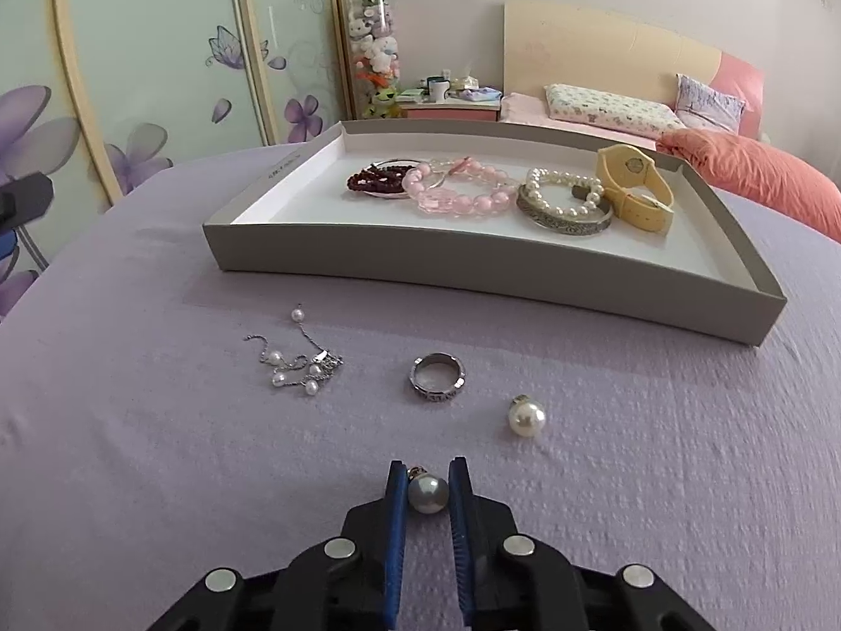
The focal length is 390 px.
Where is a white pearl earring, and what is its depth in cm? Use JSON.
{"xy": [526, 418], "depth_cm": 13.3}
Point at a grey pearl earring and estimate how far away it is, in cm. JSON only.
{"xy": [427, 492], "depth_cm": 11.8}
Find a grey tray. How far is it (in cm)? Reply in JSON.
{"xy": [492, 280], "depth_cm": 17.7}
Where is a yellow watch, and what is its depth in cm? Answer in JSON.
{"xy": [635, 182], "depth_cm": 25.3}
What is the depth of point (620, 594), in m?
0.061
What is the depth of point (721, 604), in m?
0.089
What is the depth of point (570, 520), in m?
0.117
